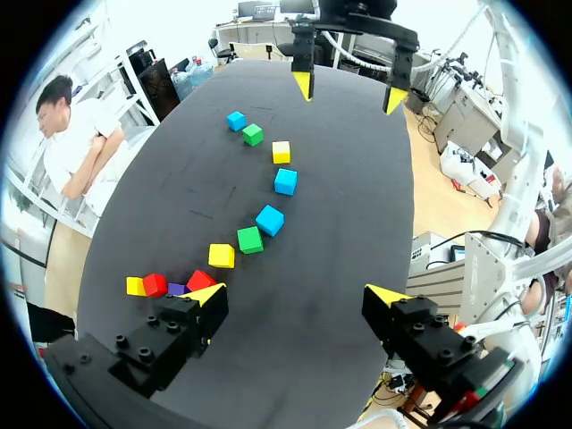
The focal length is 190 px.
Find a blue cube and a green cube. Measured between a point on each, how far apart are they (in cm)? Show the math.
Blue cube: at (271, 219), depth: about 26.7 cm
Green cube: at (248, 236), depth: about 25.7 cm
Gap across the image: about 3.9 cm
Depth gap = 26.7 - 25.7 = 1.0 cm
Total distance = sqrt(gap across the image^2 + depth gap^2) = sqrt(3.9^2 + 1.0^2) = 4.0 cm
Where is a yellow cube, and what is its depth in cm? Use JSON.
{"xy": [221, 254], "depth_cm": 24.5}
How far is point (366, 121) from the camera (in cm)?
40.6
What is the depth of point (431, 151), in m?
1.43
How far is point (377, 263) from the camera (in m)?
0.28
